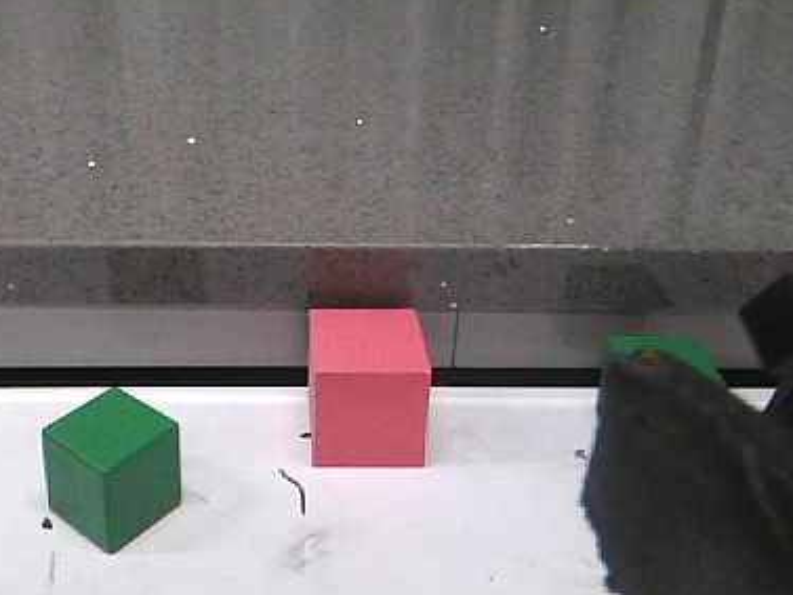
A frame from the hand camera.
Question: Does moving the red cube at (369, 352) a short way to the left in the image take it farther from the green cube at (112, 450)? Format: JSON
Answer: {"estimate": "no"}

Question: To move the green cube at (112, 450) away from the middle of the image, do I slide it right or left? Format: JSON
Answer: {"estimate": "left"}

